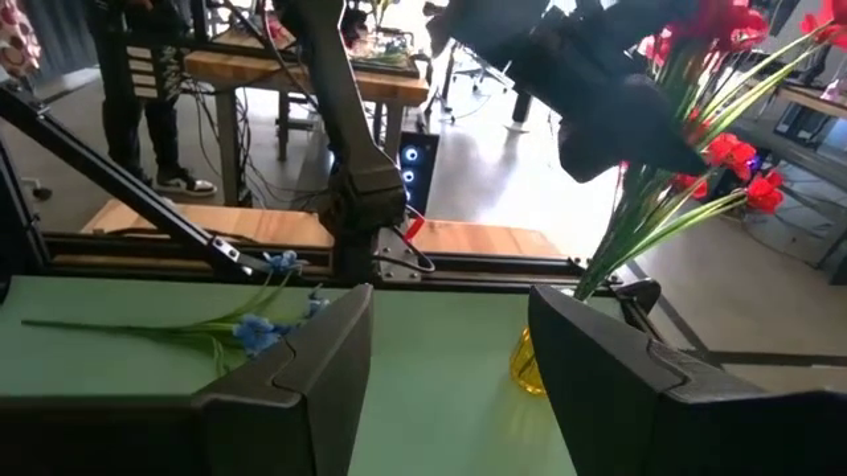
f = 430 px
In a frame centered on the blue flower located at (257, 332) with image x pointing right, is the x coordinate of the red flower located at (762, 193) positive or negative?
Positive

If the photo is rotated 180 degrees, on which side of the red flower located at (762, 193) does the blue flower located at (257, 332) appear, right or left?
Right

